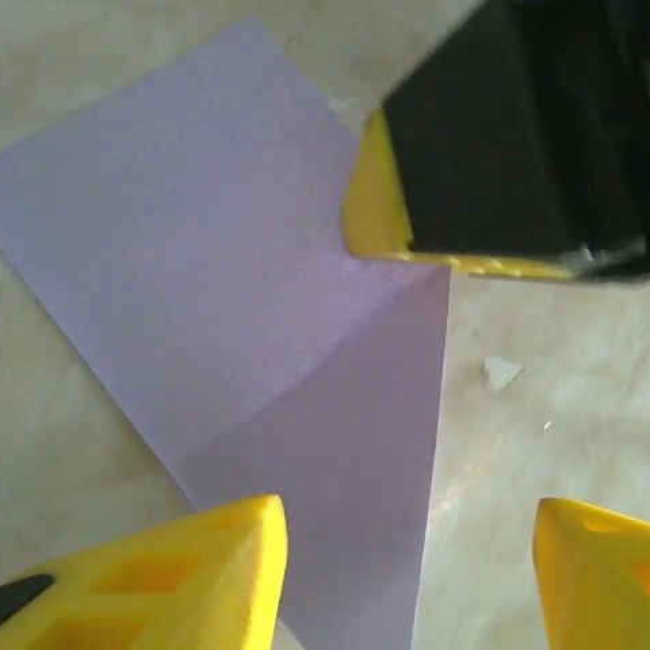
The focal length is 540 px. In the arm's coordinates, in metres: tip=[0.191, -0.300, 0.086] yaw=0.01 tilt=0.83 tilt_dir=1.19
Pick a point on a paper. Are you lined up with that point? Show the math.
Paper: at (168, 217)
Where the gripper would land if it went straight down: (311, 510)
Error right in the picture: about -0.051 m
Error up in the picture: about 0.086 m
Picture right, in the arm's axes = (cos(yaw), sin(yaw)) = (cos(0.01), sin(0.01)) = (1.000, 0.010)
Picture up, in the arm's axes = (-sin(yaw), cos(yaw)) = (-0.010, 1.000)
Move = error right * picture right + error up * picture up = -0.051 * (1.000, 0.010) + 0.086 * (-0.010, 1.000) = (-0.052, 0.085) m
New position = tip + move = (0.191, -0.300) + (-0.052, 0.085) = (0.139, -0.215) m
Length of the move = sqrt((-0.052)^2 + 0.085^2) = 0.100 m
Lined up (within 0.02 m)? 0.100 >= 0.02, so no
